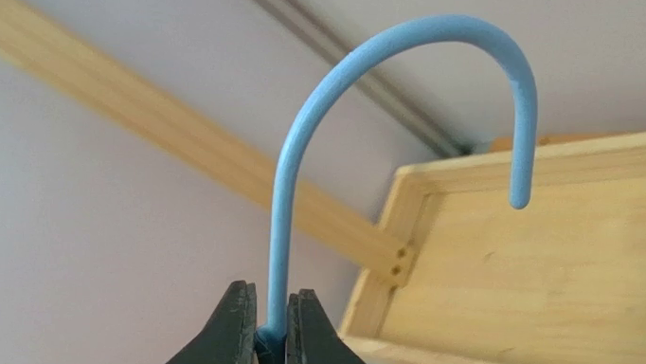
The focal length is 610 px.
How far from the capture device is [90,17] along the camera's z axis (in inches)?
22.22

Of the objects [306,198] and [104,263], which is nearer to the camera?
[104,263]

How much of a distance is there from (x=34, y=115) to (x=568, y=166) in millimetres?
507

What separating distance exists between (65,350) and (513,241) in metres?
0.46

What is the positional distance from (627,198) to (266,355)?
544 millimetres

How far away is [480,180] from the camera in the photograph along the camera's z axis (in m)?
0.70

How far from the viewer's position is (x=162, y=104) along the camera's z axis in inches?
21.96

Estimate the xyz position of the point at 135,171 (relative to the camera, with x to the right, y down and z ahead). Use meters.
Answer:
(-0.185, -0.010, 0.594)

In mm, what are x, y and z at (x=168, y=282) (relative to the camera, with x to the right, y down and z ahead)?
(-160, 104, 613)

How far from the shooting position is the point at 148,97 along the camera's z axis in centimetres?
54.9

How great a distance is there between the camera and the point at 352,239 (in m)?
0.69

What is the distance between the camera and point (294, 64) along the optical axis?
69.4 centimetres

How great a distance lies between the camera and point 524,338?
57.3 cm

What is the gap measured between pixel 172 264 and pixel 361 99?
30.3 centimetres

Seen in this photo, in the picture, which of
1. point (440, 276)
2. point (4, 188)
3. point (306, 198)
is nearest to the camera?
point (4, 188)

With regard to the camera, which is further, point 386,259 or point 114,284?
point 386,259

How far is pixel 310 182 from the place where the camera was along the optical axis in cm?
71.0
